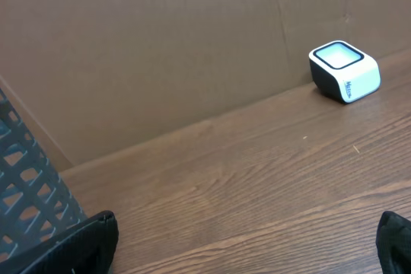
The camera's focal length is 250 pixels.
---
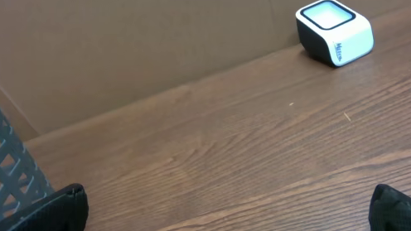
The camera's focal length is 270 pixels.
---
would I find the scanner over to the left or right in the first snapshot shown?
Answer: Right
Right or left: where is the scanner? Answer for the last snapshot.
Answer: Right
